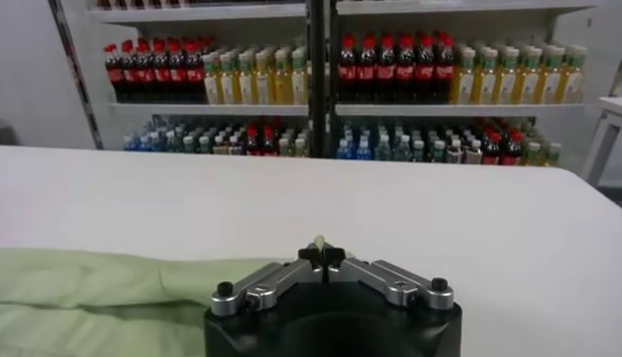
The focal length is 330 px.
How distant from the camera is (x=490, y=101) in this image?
3.941ft

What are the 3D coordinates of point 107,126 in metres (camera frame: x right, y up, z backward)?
(-0.911, 0.233, -1.464)

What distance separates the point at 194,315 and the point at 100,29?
2033 millimetres

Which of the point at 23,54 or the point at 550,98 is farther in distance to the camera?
the point at 23,54

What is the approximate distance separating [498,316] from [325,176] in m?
0.323

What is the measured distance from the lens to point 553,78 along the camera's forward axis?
1132 millimetres

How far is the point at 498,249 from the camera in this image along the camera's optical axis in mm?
368

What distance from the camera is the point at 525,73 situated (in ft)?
3.750

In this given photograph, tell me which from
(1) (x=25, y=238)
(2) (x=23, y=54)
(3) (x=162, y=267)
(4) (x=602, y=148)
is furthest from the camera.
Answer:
(2) (x=23, y=54)

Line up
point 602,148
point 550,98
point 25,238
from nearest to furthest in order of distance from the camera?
point 25,238 < point 602,148 < point 550,98

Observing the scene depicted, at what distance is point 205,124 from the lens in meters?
1.632

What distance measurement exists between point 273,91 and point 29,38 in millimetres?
1788

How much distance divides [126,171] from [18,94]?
2358mm

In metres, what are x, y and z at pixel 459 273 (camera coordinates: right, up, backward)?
(0.155, -0.100, -0.336)

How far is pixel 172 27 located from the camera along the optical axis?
155.1cm

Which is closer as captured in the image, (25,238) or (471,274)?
(471,274)

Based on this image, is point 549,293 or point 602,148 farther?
point 602,148

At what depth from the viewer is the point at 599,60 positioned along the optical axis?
1.080 m

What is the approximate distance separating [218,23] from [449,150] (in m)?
1.165

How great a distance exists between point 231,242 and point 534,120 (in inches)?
62.68

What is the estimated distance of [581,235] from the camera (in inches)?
15.18

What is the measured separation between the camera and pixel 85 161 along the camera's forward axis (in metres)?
0.632

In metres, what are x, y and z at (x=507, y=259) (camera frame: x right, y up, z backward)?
(0.215, -0.088, -0.352)
